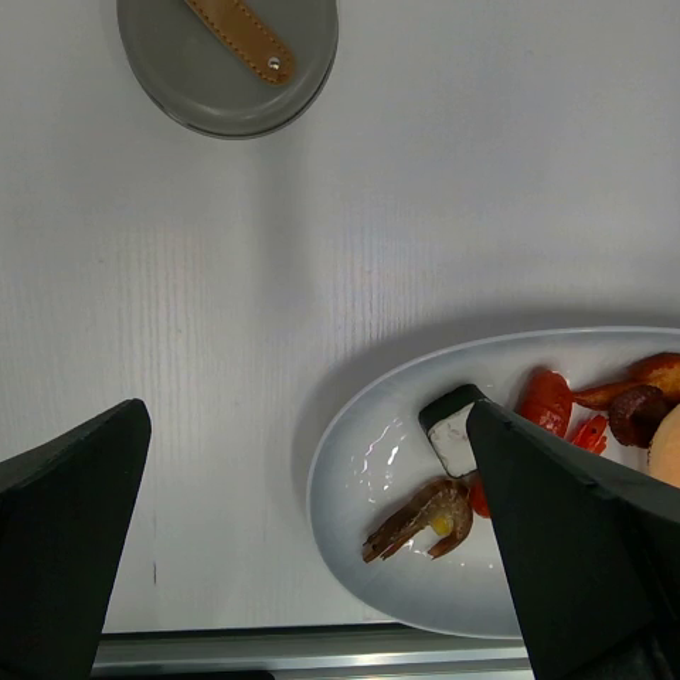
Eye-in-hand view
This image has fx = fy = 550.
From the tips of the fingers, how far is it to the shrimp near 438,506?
21.0 cm
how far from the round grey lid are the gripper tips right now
20.3 cm
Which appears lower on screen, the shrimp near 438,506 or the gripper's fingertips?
the shrimp near 438,506
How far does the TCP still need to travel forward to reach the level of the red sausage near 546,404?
9.4 cm
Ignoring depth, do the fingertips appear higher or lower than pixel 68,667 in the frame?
higher
